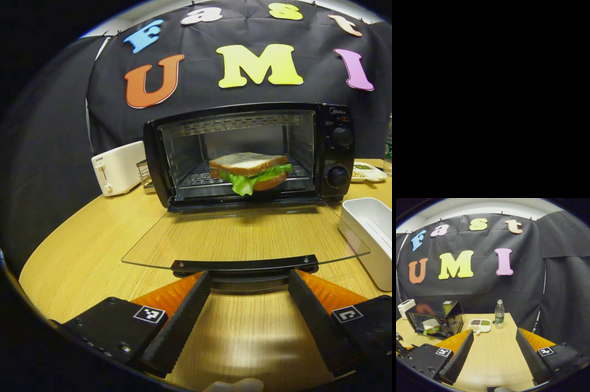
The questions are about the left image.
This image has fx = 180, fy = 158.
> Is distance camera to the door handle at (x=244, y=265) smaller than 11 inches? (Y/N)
Y.
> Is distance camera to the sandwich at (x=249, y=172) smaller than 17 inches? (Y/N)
Y.
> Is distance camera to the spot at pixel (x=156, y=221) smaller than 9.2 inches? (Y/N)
N.
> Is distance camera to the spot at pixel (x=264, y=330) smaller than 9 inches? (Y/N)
Y.
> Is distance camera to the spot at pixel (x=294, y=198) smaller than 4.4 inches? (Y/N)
N.
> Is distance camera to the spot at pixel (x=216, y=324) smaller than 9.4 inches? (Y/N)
Y.
